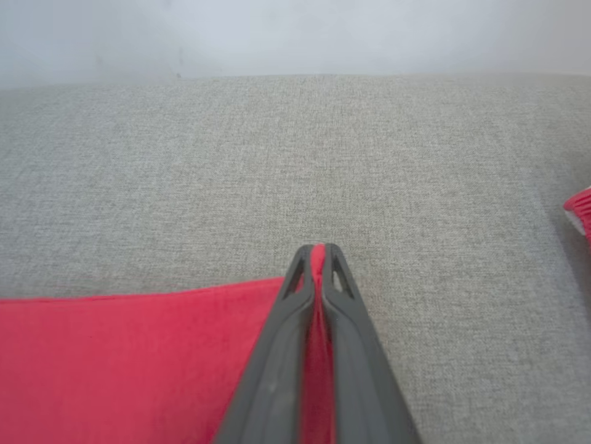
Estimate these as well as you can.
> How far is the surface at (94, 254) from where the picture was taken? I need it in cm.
15.1
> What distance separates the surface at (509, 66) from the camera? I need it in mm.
341
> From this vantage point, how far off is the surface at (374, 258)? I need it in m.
0.136
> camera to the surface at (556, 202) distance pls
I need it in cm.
14.5
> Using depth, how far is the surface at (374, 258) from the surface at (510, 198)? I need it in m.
0.083
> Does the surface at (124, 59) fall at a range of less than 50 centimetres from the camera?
Yes
